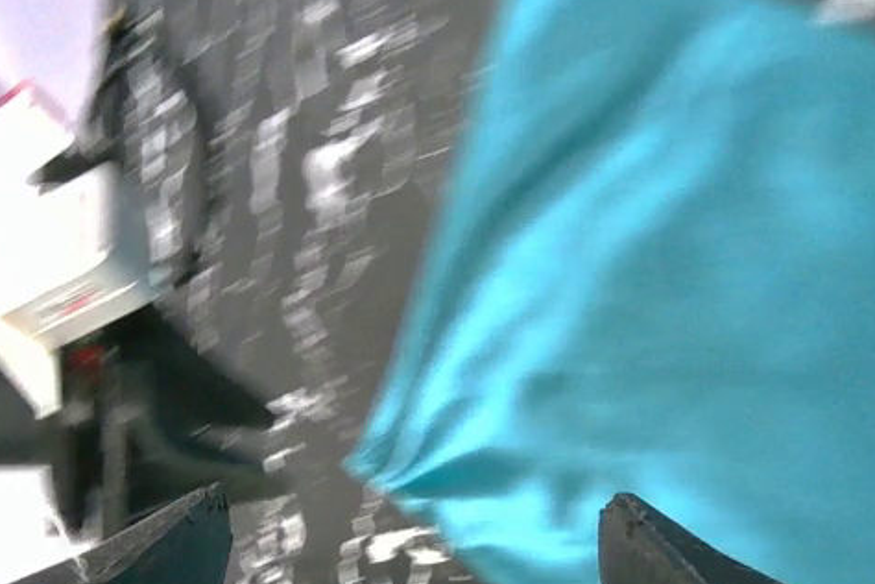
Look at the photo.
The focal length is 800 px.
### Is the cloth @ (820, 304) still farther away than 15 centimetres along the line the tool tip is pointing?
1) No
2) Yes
1) No

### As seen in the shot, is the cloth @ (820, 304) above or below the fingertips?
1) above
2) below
1) above

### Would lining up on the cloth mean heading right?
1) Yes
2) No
1) Yes

